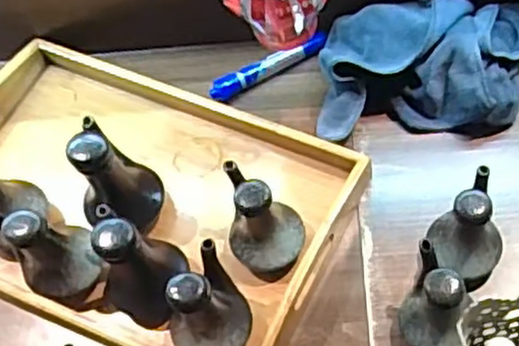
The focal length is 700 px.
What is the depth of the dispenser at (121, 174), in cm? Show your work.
Edges: (66, 148), (154, 226)
Physical size across the view: about 10.6 cm
Apparent size = sqrt((154 - 66)^2 + (226 - 148)^2) = 118 px
Distance = focal length * physical size / apparent size = 700 * 10.6 / 118 = 62.9 cm
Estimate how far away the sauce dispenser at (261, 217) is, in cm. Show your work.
Edges: (222, 165), (304, 243)
Physical size across the view: about 9.9 cm
Apparent size = sqrt((304 - 222)^2 + (243 - 165)^2) = 113 px
Distance = focal length * physical size / apparent size = 700 * 9.9 / 113 = 61.3 cm
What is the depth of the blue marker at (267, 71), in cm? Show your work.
Edges: (209, 96), (326, 38)
Physical size across the view: about 13.8 cm
Apparent size = sqrt((326 - 209)^2 + (96 - 38)^2) = 131 px
Distance = focal length * physical size / apparent size = 700 * 13.8 / 131 = 73.7 cm
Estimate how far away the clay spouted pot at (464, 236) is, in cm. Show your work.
Edges: (489, 167), (427, 240)
Physical size across the view: about 8.3 cm
Apparent size = sqrt((489 - 427)^2 + (240 - 167)^2) = 96 px
Distance = focal length * physical size / apparent size = 700 * 8.3 / 96 = 60.5 cm
